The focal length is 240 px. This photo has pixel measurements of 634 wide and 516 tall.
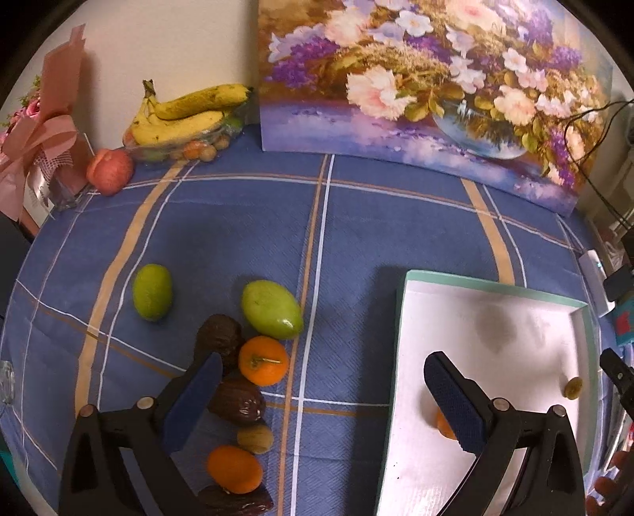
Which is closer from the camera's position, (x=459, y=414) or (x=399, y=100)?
(x=459, y=414)

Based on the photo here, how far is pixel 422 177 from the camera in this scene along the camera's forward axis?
284mm

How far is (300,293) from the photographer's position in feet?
0.663

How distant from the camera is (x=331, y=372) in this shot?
0.174m

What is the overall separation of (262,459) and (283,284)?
0.144 metres

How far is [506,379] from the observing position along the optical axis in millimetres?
163

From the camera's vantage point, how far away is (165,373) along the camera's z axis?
0.537ft

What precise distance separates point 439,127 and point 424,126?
0.021m

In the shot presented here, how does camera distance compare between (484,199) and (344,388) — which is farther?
(484,199)

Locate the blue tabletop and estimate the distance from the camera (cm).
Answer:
(357, 222), 23.8 cm

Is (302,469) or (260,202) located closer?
(302,469)

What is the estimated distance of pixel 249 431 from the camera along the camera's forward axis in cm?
13.5

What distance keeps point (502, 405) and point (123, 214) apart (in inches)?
16.32

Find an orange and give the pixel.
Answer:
[444, 427]

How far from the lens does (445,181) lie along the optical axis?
285 millimetres

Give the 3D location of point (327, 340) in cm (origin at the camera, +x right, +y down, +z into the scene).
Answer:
(0.5, 4.8, 18.5)

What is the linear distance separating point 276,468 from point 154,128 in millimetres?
437

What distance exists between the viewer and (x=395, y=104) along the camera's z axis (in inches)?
9.28

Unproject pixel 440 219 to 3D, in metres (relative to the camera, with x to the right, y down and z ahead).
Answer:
(0.135, -0.068, 0.245)

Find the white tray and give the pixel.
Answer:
[400, 357]
